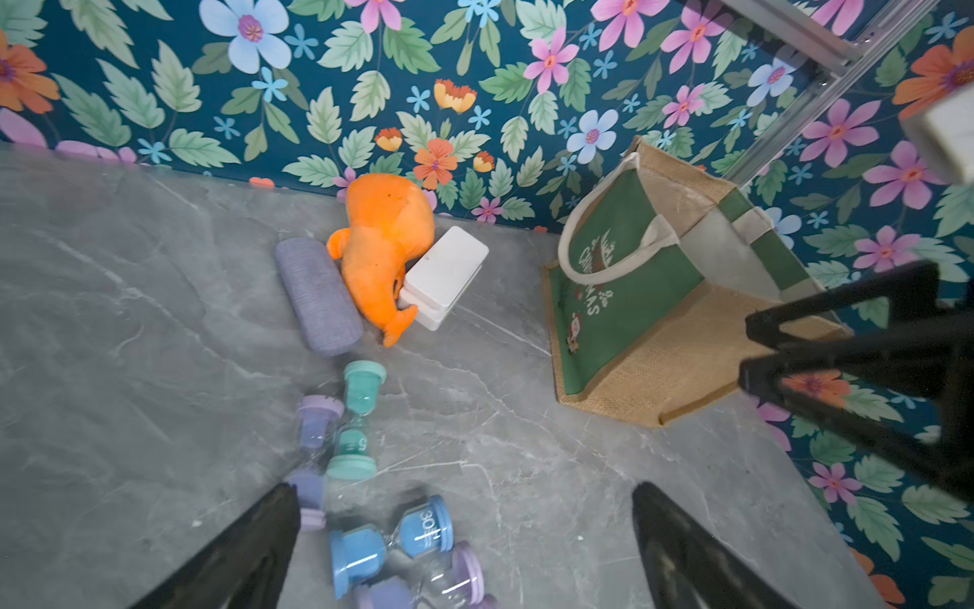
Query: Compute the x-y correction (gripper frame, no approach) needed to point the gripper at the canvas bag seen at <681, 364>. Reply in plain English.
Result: The in-plane displacement from the gripper axis to the canvas bag seen at <681, 364> amounts to 230 millimetres right and 133 millimetres down.
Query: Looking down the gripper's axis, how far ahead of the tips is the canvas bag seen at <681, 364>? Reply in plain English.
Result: Projected onto the approach axis, the distance from the fingertips to the canvas bag seen at <681, 364> comes to 242 millimetres.
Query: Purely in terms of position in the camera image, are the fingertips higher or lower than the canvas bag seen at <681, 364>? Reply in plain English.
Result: The fingertips are lower in the camera image.
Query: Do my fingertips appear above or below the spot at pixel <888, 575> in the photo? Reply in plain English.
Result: The fingertips appear above the spot at pixel <888, 575> in the photo.
